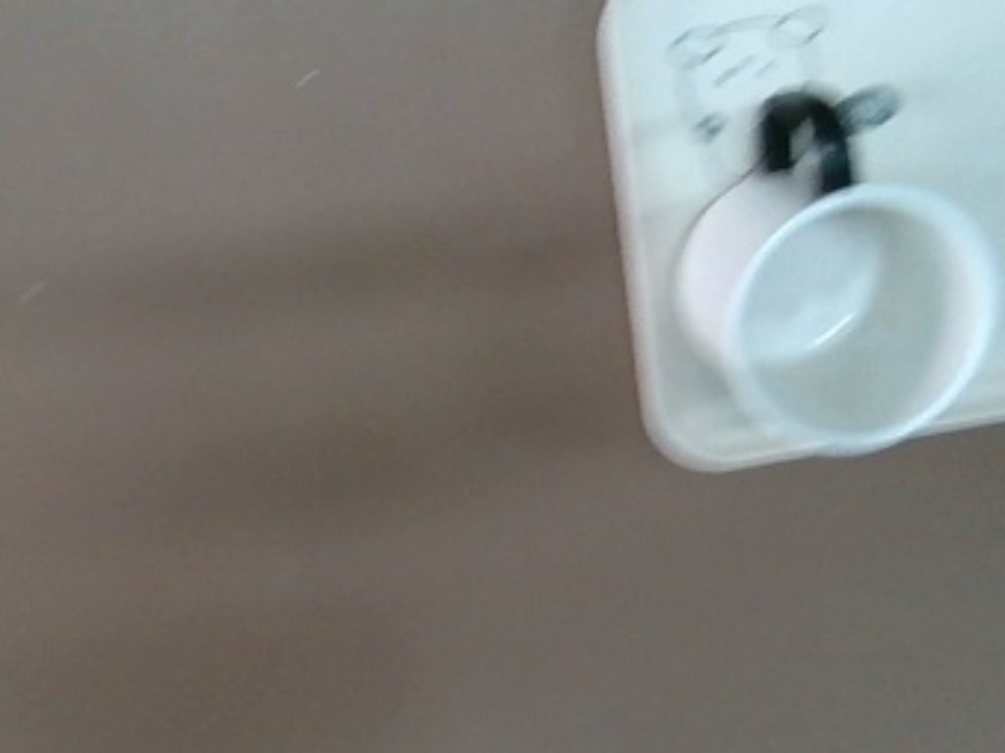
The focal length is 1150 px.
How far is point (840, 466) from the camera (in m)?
0.511
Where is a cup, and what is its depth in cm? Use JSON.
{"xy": [834, 294], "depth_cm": 48.8}
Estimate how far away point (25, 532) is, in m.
0.514
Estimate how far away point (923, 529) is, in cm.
51.9
